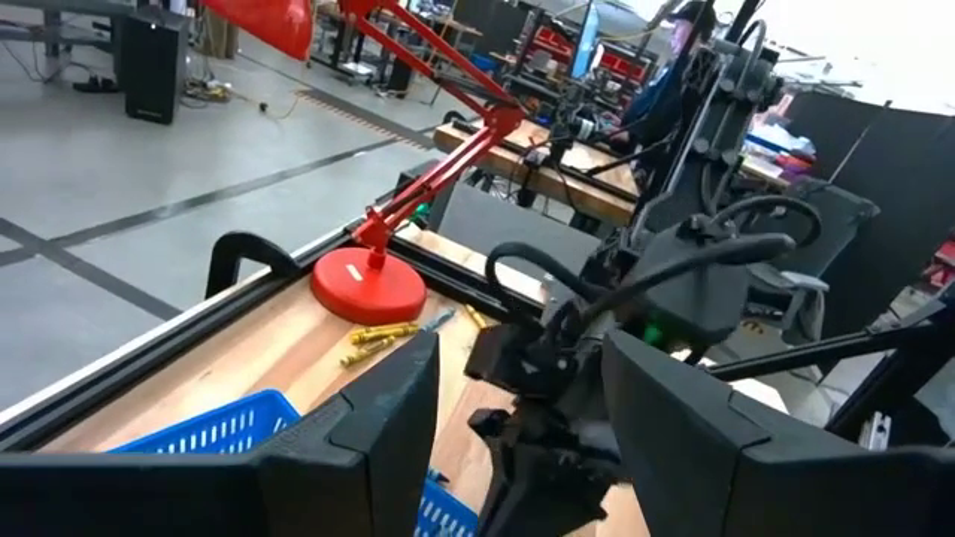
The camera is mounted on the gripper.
[request] Along the gripper's forward direction, how far do the fingertips have left to the blue basket located at (x=227, y=430)?
[reply] Close to 7.6 inches.
[request] To aim at the blue basket located at (x=227, y=430), where should the TCP go, across and up or down?
[reply] Translate 7.7 inches left and 6.8 inches down.
